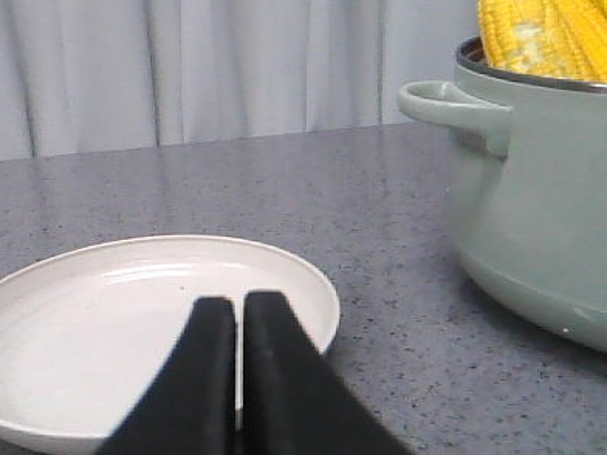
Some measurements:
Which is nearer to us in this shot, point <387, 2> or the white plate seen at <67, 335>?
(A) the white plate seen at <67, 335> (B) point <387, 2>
A
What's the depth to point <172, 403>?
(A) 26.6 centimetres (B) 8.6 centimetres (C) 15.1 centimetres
B
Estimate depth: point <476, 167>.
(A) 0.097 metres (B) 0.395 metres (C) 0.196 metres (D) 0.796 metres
B
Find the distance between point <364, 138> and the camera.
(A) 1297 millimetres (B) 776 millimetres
B
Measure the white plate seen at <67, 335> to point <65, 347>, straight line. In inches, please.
0.5 inches
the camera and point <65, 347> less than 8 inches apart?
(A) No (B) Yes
A
